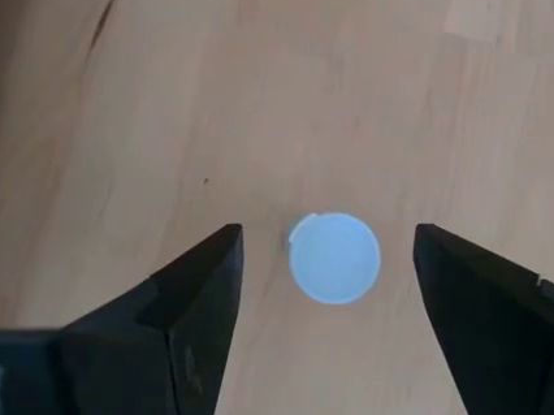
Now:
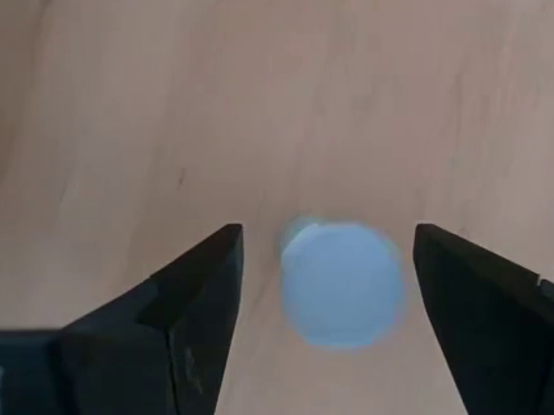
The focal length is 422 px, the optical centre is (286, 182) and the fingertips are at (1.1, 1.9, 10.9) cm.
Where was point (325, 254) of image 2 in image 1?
[322, 235]
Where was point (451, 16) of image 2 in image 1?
[421, 47]
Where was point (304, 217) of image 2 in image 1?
[306, 212]
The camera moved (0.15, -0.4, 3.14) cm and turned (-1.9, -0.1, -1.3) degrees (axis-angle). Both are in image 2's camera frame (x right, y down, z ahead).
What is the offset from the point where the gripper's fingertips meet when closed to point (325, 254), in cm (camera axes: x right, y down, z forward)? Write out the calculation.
In image 1: (322, 235)
Lens distortion: small
With the camera's turn undone = (322, 235) rotated by (1.9, 0.1, 1.3) degrees = (322, 222)
Shift in y = 222 - 254 = -32 px
Pixels from centre = 222 - 182 = 40 px
Depth = (focal length * move down - pixels from centre * move ahead) / shift = (422 * (-0.4) - 40 * 3.14) / (-32) = (-168.8 - 125.6) / (-32) = -294.4 / (-32) = 9.2 cm
Right of the camera = (x - centre x) * depth / focal length = (325 - 286) * 9.2 / 422 = 0.9 cm
Down from the camera = (y - centre y) * depth / focal length = (254 - 182) * 9.2 / 422 = 1.6 cm
Offset = (right, down, depth) - fingertips = (0.9, 1.6, 9.2) - (1.1, 1.9, 10.9) = (-0.2, -0.3, -1.7) cm
Between the fingers? yes
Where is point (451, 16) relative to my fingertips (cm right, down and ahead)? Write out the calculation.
In image 1: (421, 47)
Lens distortion: small
With the camera's turn undone = (421, 47) rotated by (1.9, 0.1, 1.3) degrees = (427, 34)
Shift in x = 427 - 451 = -24 px
Pixels from centre = 427 - 286 = 141 px
Depth = (focal length * move right - pixels from centre * move ahead) / shift = (422 * 0.15 - 141 * 3.14) / (-24) = (63.3 - 442.74) / (-24) = -379.44 / (-24) = 15.8 cm
Right of the camera = (x - centre x) * depth / focal length = (451 - 286) * 15.8 / 422 = 6.2 cm
Down from the camera = (y - centre y) * depth / focal length = (16 - 182) * 15.8 / 422 = -6.2 cm
Offset = (right, down, depth) - fingertips = (6.2, -6.2, 15.8) - (1.1, 1.9, 10.9) = (5.1, -8.1, 4.9) cm
Between the fingers? no
